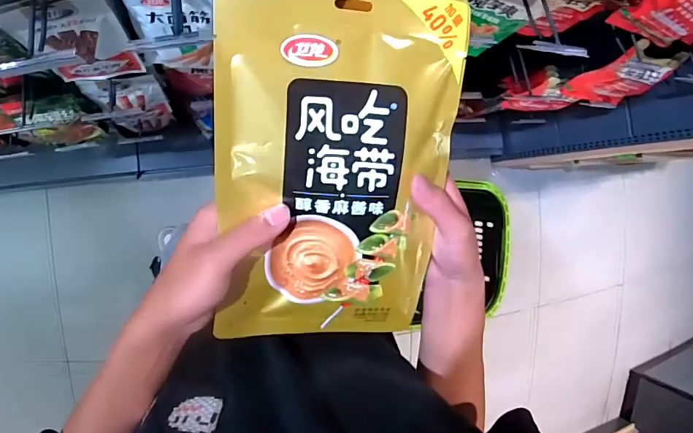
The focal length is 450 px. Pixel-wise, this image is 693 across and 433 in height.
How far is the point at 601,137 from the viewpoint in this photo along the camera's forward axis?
1084 millimetres

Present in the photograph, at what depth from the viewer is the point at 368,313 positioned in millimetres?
364

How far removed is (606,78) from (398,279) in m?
0.817

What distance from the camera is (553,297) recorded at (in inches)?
69.86

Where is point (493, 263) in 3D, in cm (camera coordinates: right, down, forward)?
(42.2, 12.7, 122.5)

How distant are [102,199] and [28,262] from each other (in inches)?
13.02

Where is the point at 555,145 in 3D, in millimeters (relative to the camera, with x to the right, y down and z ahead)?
(659, -209, 1275)

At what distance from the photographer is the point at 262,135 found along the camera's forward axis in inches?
11.11

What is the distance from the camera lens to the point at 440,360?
400 millimetres

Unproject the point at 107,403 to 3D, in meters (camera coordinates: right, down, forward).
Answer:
(-0.183, 0.154, 0.303)

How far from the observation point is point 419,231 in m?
0.343

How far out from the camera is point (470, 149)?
163.6cm

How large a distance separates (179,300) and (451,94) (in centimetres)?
23.4

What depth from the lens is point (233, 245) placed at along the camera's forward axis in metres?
0.281

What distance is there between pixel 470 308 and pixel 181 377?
0.251 metres

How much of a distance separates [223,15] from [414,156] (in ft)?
0.512

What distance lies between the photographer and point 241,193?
0.291 metres

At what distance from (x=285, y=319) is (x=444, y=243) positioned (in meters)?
0.135

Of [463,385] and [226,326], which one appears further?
[463,385]
